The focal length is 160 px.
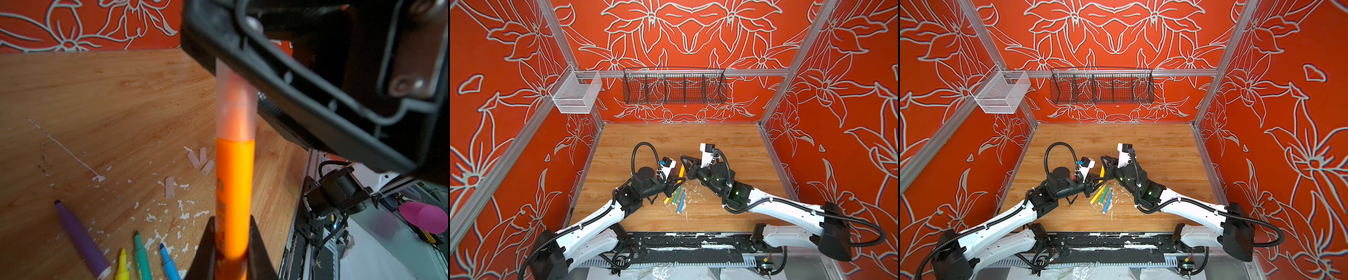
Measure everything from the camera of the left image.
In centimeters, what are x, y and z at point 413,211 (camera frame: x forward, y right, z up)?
(54.4, 64.7, -24.9)

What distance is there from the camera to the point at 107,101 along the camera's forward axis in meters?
0.375

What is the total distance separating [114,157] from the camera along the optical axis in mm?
301

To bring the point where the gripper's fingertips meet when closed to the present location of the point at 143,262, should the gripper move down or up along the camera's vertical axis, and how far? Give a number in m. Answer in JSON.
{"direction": "down", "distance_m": 0.114}

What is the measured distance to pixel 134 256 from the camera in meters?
0.225

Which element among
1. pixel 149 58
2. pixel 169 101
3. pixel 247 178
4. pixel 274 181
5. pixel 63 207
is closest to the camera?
pixel 247 178

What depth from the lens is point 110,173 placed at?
11.05 inches

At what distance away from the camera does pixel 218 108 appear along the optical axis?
0.198ft

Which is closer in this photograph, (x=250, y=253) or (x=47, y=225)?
(x=250, y=253)

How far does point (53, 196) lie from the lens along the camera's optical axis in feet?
0.756

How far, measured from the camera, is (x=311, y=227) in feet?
1.260

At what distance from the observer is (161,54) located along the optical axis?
0.629m

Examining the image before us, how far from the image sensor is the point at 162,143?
367mm

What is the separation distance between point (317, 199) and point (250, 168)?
43.2cm

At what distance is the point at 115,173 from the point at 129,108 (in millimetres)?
169

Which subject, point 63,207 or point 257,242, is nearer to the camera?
point 257,242

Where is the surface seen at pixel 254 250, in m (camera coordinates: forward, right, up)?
(0.070, 0.013, -0.048)

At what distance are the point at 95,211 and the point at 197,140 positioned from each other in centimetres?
23.7

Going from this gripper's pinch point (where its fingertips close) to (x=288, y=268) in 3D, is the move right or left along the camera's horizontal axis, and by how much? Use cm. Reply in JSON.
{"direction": "right", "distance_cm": 12.1}

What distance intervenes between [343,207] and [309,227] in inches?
3.53

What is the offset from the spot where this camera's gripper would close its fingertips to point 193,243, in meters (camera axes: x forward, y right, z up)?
(0.171, -0.056, -0.122)

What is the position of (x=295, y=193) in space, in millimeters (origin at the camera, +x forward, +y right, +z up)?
(444, 195, -155)

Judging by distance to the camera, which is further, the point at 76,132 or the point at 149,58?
the point at 149,58

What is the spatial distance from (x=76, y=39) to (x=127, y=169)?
0.405 metres

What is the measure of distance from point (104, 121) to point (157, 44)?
0.451 metres

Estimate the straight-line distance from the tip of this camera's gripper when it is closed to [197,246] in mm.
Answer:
217

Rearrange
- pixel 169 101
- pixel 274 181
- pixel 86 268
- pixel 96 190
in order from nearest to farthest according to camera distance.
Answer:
pixel 86 268, pixel 96 190, pixel 274 181, pixel 169 101
